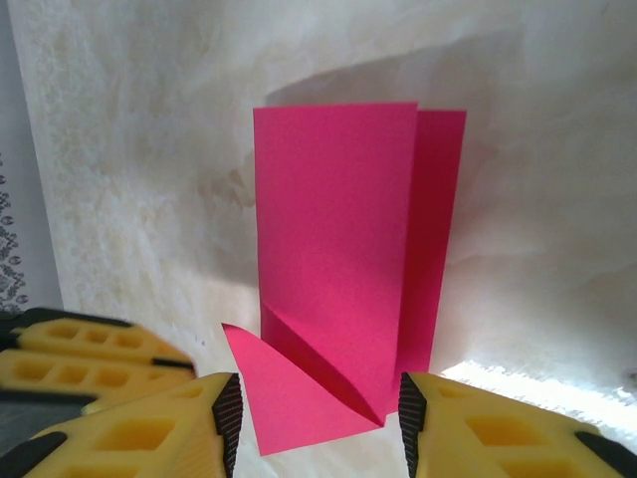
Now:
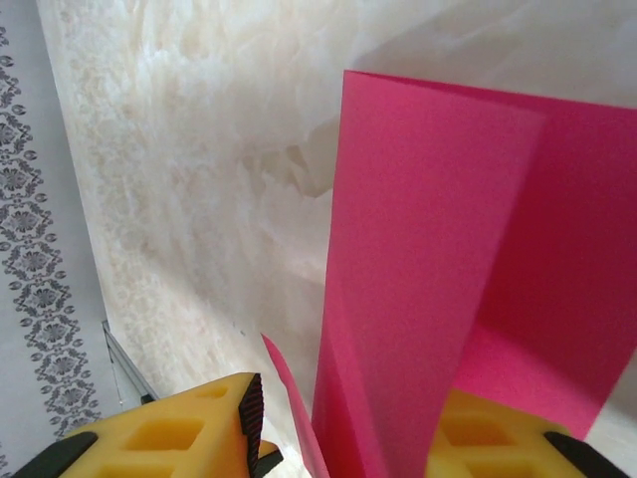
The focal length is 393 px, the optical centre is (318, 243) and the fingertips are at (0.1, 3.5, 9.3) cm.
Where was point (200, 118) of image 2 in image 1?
[164, 162]
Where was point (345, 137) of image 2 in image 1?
[260, 155]
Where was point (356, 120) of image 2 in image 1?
[267, 141]
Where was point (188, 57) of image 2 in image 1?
[155, 116]
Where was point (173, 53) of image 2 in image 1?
[143, 115]
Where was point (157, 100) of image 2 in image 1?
[130, 153]
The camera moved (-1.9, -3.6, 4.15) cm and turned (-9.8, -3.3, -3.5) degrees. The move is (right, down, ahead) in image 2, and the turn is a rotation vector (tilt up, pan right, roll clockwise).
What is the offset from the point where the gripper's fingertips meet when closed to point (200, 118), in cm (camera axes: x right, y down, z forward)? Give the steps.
Match in image 1: (164, 162)
Lens distortion: small
Without the rotation = (164, 162) rotated by (9.8, 3.3, 3.5) degrees = (190, 82)
Disparity in y = 82 - 118 = -36 px
Pixels from centre = 82 - 243 = -161 px
Depth = (focal length × move down - pixels from centre × move ahead) / disparity = (393 × (-3.6) - (-161) × 4.15) / (-36) = (-1414.8 - (-668.15)) / (-36) = -746.65 / (-36) = 20.7 cm
Right of the camera = (x - centre x) × depth / focal length = (200 - 318) × 20.7 / 393 = -6.2 cm
Down from the camera = (y - centre y) × depth / focal length = (118 - 243) × 20.7 / 393 = -6.6 cm
Offset = (right, down, depth) - fingertips = (-6.2, -6.6, 20.7) - (0.1, 3.5, 9.3) = (-6.3, -10.1, 11.4) cm
Would closing now pinch that exact spot? no
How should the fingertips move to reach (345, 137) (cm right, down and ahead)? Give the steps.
Match in image 1: (260, 155)
Lens distortion: small
Without the rotation = (260, 155) rotated by (9.8, 3.3, 3.5) degrees = (288, 79)
Disparity in y = 79 - 137 = -58 px
Pixels from centre = 79 - 243 = -164 px
Depth = (focal length × move down - pixels from centre × move ahead) / disparity = (393 × (-3.6) - (-164) × 4.15) / (-58) = (-1414.8 - (-680.6)) / (-58) = -734.2 / (-58) = 12.7 cm
Right of the camera = (x - centre x) × depth / focal length = (345 - 318) × 12.7 / 393 = 0.9 cm
Down from the camera = (y - centre y) × depth / focal length = (137 - 243) × 12.7 / 393 = -3.4 cm
Offset = (right, down, depth) - fingertips = (0.9, -3.4, 12.7) - (0.1, 3.5, 9.3) = (0.8, -6.9, 3.4) cm
Would closing now pinch that exact spot? no
